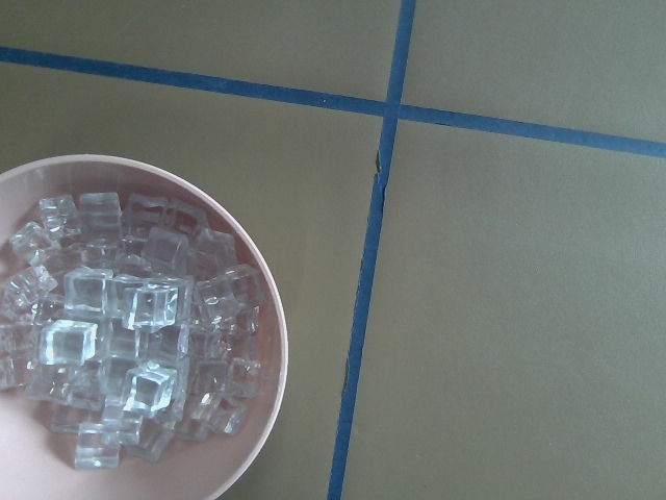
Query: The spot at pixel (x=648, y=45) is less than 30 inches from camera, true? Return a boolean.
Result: true
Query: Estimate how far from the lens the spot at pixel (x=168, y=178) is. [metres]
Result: 0.244 metres
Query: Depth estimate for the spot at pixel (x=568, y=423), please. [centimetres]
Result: 35.5 centimetres
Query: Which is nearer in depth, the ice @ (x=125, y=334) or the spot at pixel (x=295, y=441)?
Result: the ice @ (x=125, y=334)
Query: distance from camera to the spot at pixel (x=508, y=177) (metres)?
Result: 0.342 metres
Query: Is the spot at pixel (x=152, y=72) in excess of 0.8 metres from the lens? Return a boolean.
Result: false
